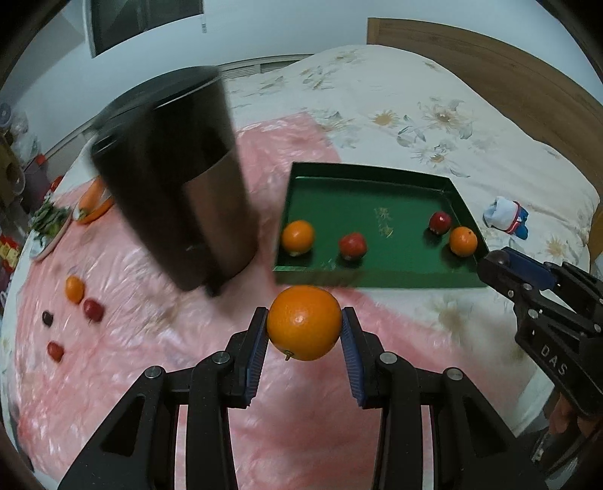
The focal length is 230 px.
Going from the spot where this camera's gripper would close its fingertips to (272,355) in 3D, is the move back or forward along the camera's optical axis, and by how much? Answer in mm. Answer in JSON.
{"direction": "forward", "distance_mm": 74}

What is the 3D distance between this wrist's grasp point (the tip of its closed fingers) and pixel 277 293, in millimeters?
130

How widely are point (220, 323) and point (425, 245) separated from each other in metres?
0.288

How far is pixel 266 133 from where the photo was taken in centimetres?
45.9

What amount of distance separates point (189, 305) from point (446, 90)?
88.9 centimetres

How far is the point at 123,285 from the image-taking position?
0.254 metres

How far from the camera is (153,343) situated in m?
0.207

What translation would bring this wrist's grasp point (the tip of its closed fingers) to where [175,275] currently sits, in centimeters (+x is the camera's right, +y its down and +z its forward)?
(-10.1, -1.8, 3.2)

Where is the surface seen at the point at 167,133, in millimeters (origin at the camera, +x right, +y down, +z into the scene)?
(-93, -83, 123)

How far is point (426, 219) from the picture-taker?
1.085 feet

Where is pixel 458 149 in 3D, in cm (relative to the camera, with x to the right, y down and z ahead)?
(40.2, -26.9, 45.3)

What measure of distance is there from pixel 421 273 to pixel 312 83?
0.846 metres

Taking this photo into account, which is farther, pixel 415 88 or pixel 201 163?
pixel 415 88

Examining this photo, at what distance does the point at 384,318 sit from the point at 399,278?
0.163 feet

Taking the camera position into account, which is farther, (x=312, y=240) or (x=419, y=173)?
(x=419, y=173)

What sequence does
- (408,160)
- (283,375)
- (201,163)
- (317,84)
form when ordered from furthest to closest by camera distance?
(317,84)
(408,160)
(283,375)
(201,163)

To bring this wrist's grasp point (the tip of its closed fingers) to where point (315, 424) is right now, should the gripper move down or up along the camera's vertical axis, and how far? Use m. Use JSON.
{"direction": "down", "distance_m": 0.109}

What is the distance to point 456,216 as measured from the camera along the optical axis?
0.339 metres

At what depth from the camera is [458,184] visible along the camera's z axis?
1.268 feet

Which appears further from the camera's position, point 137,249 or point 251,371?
point 137,249

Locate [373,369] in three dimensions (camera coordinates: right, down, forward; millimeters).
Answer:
(26, 42, 75)

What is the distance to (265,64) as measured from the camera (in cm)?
140.9

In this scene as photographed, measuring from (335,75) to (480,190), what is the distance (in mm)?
667

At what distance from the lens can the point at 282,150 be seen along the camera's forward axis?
417 millimetres

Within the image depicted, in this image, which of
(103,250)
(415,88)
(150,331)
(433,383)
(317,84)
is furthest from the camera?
(317,84)

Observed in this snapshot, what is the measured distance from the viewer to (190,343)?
0.215 meters

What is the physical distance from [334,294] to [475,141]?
59.6 cm
